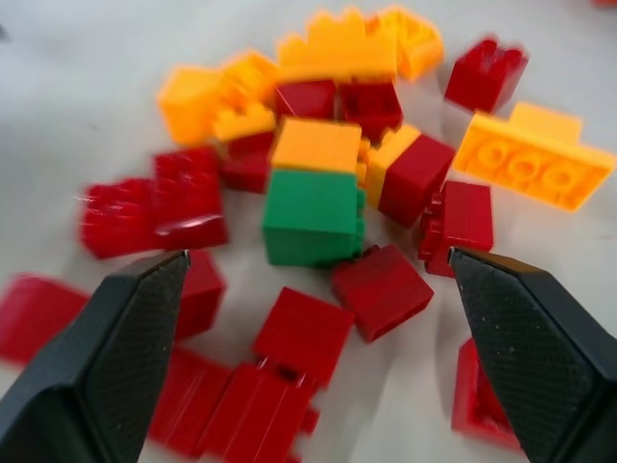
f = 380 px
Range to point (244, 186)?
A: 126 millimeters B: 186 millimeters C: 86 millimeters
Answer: B
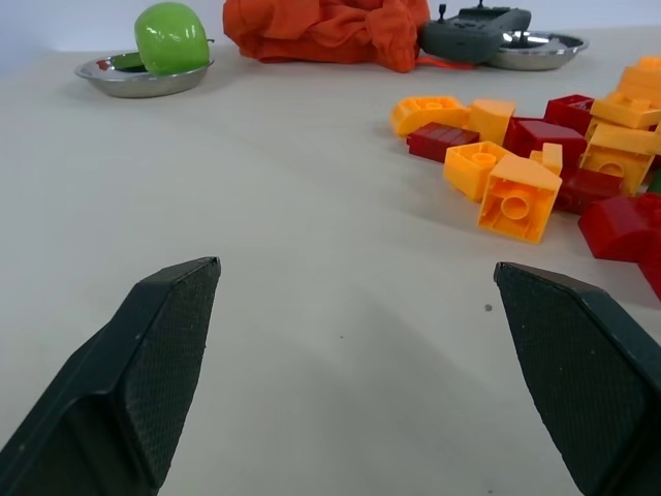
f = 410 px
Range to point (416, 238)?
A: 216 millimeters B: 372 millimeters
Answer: A
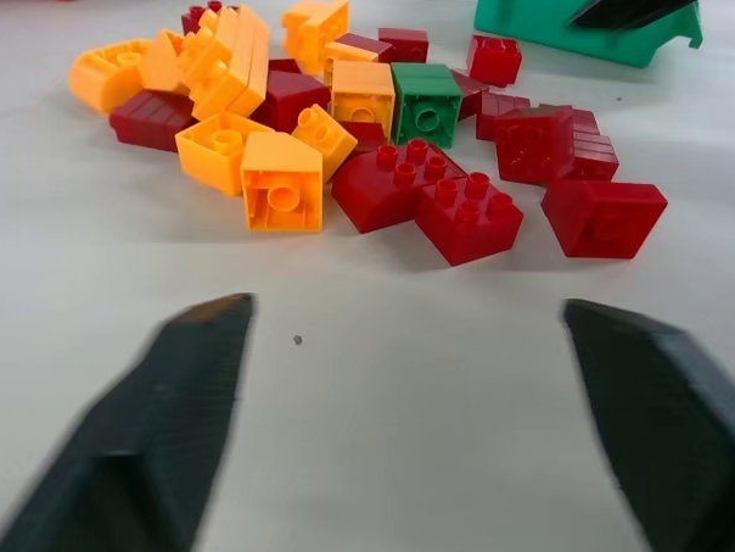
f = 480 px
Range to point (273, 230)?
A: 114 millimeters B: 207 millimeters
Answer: B
